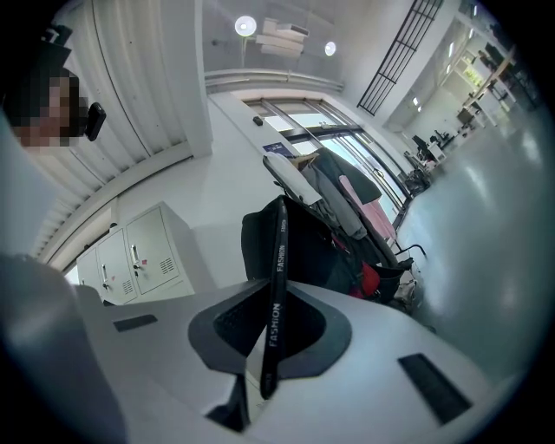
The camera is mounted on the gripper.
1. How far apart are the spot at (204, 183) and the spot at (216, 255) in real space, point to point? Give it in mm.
about 758 millimetres
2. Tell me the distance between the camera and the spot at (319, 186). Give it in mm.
about 778 millimetres
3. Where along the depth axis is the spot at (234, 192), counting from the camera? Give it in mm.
about 1269 millimetres
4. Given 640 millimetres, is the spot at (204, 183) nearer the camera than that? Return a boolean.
false
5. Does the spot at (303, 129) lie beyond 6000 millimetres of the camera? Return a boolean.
false
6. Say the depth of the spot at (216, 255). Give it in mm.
about 1002 millimetres
